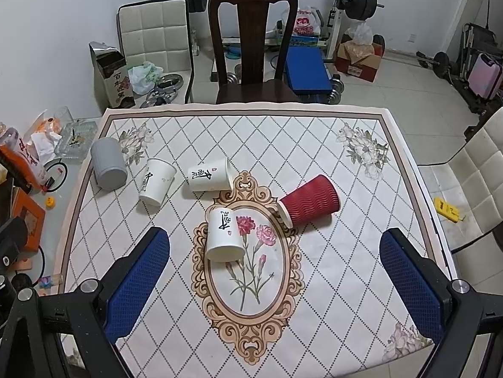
> Taking error as where the robot ended minus where it should be, in image x increasing rightward: if it should be at the red ribbed paper cup at (317,200) but ended at the white paper cup at (224,240), is the error positive or negative?
negative
> If the wrist rolled 180 degrees so the camera is upside down, would the white paper cup at (224,240) show up to the right or left of the red ribbed paper cup at (317,200)?
right
